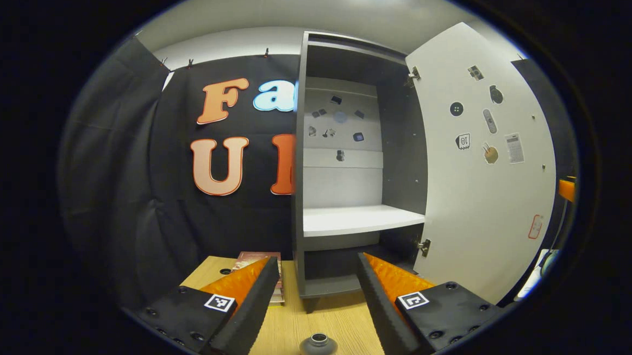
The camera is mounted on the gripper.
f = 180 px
The 3D distance between the grey cabinet at <348, 220> and the spot at pixel <293, 50> comes to 114 cm.
The range from the camera to the grey cabinet at <348, 220> is 43 cm.
The distance separating the spot at pixel <433, 262> and the spot at pixel <399, 86> is roughly 67 cm.
Of the two, the spot at pixel <427, 285> and the spot at pixel <402, 177>, the one nearest the camera is the spot at pixel <427, 285>.
The range from the camera to the spot at pixel <433, 262> is 33 cm.
